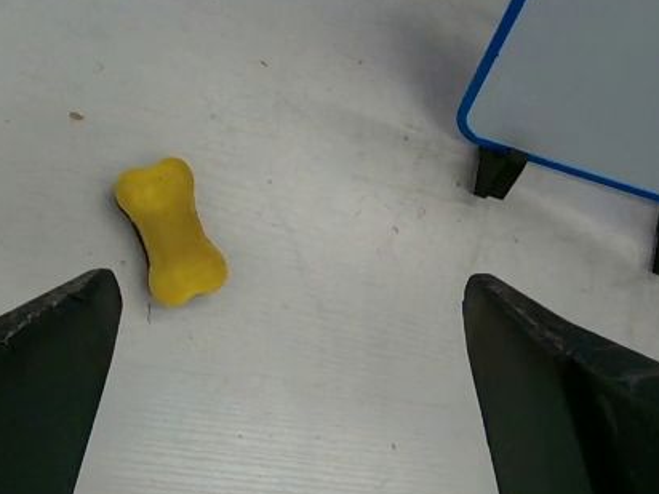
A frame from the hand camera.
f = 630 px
- Estimate the camera's range to the spot at pixel <216, 285>. Use mm. Format: JSON
- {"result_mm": 320}
- Work out how far the spot at pixel <280, 486> is from the camera's viewpoint. Use mm. Format: JSON
- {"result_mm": 343}
- What's the z-distance of the spot at pixel <599, 37> from the camera? Use mm. Format: JSON
- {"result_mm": 320}
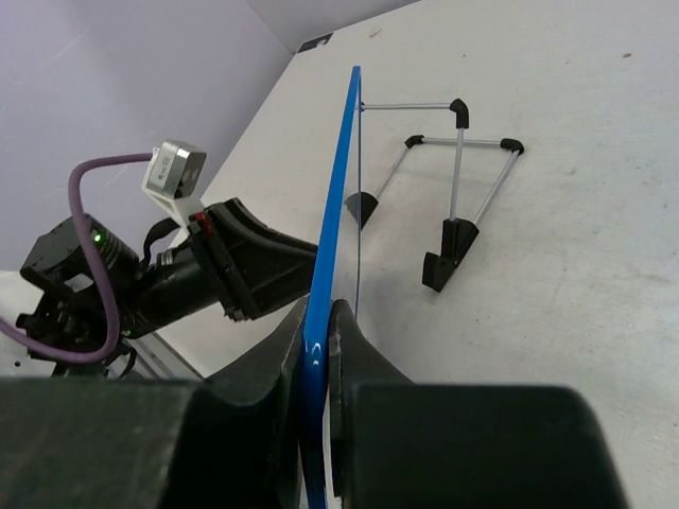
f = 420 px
- Estimate the camera's range to the spot at pixel <306, 413>. Use mm. Format: JSON
- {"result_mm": 95}
- Work out how far the spot at pixel <561, 352> is from the camera's viewpoint. Use mm. Format: JSON
- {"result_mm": 299}
- What's the z-distance of the spot at pixel <156, 19> from the camera? Use mm. Format: JSON
- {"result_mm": 798}
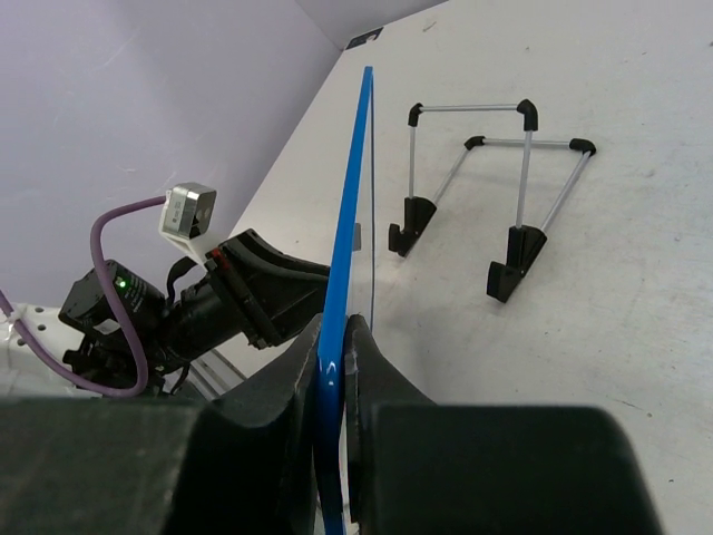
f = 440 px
- Estimate the camera's range to the spot at pixel <137, 515>. Use mm. Format: JSON
- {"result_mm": 30}
- Work out how far the spot at pixel <56, 81> is from the camera's viewpoint. Use mm. Format: JSON
- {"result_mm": 701}
- What's the z-distance of the spot at pixel <464, 110> from the camera? Use mm. Format: JSON
- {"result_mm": 566}
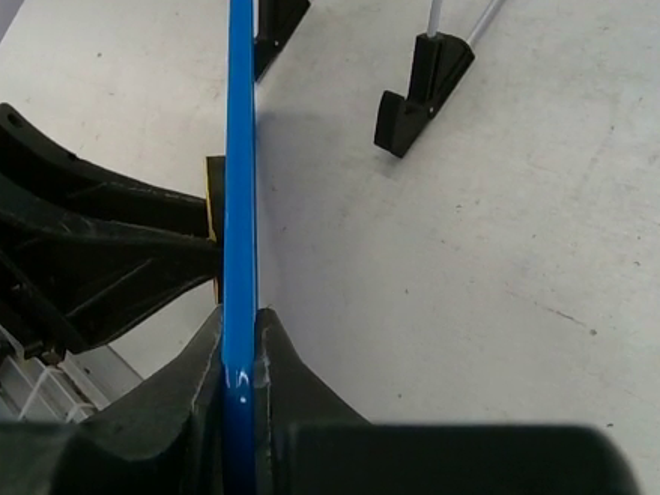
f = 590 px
- Estimate the camera's range to the spot at pixel <499, 128>. Use mm. Format: JSON
- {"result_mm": 322}
- Work out how far the spot at pixel <504, 242> is from the camera's viewpoint. Use mm. Format: JSON
- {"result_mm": 300}
- What's the z-distance of the spot at pixel <587, 72> from the camera? Use mm. Format: JSON
- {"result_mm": 308}
